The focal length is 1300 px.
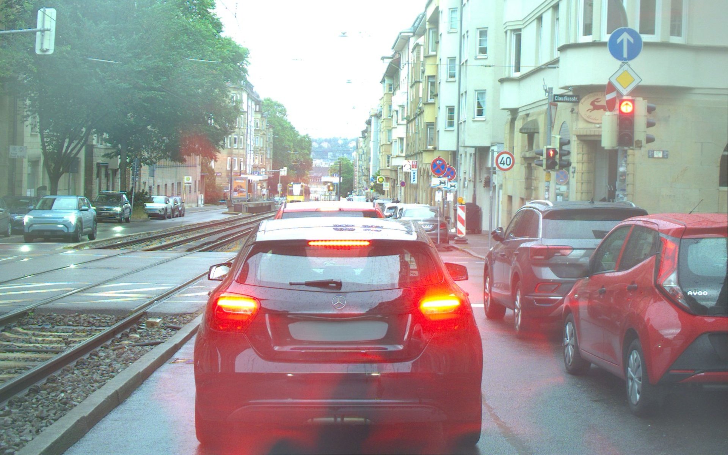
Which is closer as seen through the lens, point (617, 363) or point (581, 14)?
point (617, 363)

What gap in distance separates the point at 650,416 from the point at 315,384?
282cm

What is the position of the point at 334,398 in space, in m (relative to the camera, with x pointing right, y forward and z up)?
(-0.15, 7.49, -1.01)

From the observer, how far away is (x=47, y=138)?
69.7 metres

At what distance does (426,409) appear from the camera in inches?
296

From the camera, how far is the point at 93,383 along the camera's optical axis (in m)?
10.8

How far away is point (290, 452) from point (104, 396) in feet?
7.93

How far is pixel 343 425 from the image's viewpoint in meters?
7.66

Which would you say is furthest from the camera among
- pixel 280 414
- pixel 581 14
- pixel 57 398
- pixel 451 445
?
pixel 581 14

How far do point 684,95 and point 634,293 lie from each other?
25.7m

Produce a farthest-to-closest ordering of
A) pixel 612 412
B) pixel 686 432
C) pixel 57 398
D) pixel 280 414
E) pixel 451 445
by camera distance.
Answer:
pixel 57 398, pixel 612 412, pixel 686 432, pixel 451 445, pixel 280 414

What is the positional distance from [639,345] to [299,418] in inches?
129

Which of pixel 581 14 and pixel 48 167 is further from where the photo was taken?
pixel 48 167

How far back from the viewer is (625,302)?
391 inches

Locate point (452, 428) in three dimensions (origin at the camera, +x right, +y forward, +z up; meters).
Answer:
(0.53, 7.58, -1.19)

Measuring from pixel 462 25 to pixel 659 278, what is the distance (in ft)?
211

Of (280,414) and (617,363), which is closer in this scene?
(280,414)

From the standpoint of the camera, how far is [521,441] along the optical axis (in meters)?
8.36

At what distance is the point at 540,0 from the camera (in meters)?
46.3

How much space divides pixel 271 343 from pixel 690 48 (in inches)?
1113

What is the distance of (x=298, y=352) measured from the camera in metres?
7.58

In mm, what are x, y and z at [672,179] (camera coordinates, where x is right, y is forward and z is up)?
(8184, 34256, 1122)

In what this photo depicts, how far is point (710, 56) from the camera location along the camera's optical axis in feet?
112
